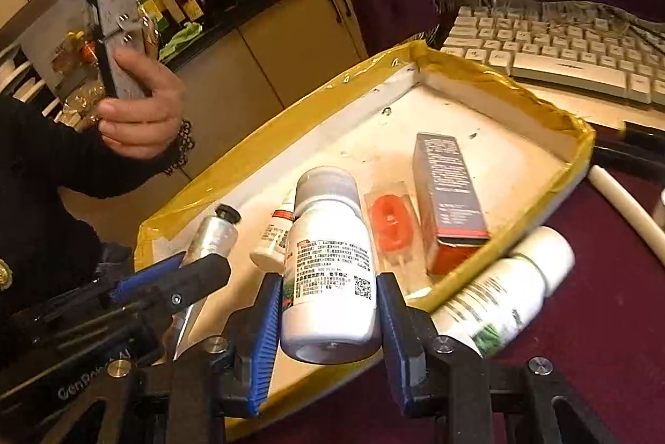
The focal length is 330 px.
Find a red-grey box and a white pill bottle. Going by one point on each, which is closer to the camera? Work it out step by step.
Red-grey box: pixel (449, 198), depth ≈ 16.1 cm
White pill bottle: pixel (329, 257), depth ≈ 10.7 cm
Compare the depths: 10.7 < 16.1
Closer to the camera: white pill bottle
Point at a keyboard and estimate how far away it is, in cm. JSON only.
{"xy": [586, 58], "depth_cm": 19.8}
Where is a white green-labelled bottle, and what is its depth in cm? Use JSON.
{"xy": [505, 295], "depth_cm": 12.3}
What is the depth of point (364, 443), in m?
0.13
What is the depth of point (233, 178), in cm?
26.6
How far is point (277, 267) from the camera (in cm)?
19.2
